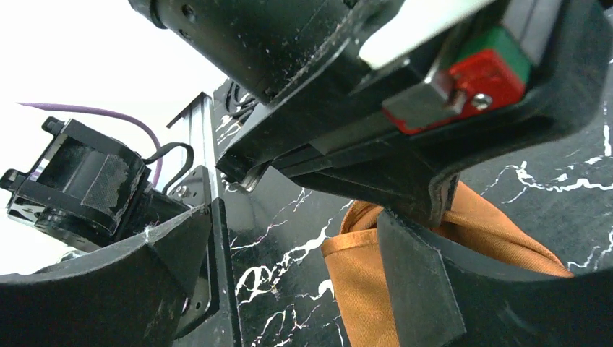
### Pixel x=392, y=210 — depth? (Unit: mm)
Close to 135 millimetres.

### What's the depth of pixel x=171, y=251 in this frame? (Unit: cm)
Somewhere near 10.7 centimetres.

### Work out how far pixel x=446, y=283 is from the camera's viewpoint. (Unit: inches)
Around 3.0 inches.

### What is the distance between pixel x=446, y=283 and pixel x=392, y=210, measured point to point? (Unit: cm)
It comes to 5.9 centimetres.

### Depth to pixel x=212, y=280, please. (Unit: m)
Estimated at 0.267 metres.

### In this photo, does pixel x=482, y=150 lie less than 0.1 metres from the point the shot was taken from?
Yes.

